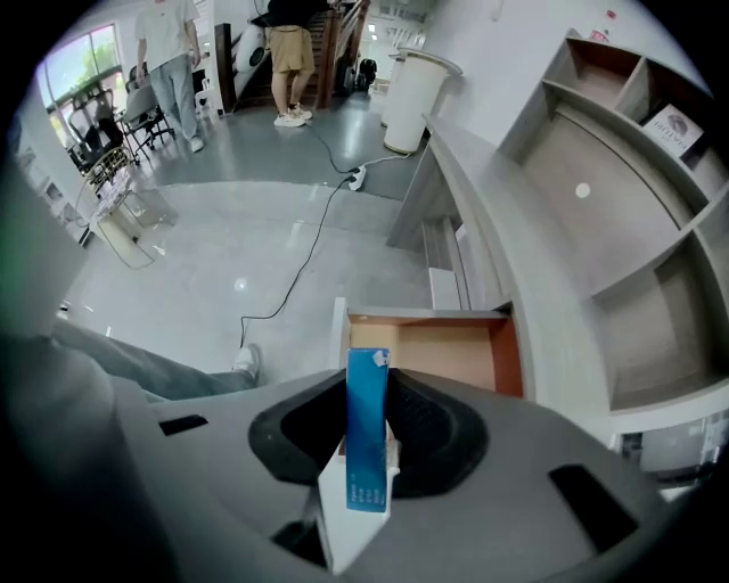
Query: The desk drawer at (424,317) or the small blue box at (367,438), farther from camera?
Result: The desk drawer is the farther one.
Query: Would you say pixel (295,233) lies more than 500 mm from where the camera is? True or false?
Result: true
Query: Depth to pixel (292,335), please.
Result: It's 753 mm away.
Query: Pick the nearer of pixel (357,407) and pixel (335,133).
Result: pixel (357,407)
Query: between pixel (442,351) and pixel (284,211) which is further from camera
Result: Looks like pixel (284,211).
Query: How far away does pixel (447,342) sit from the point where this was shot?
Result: Close to 263 mm.
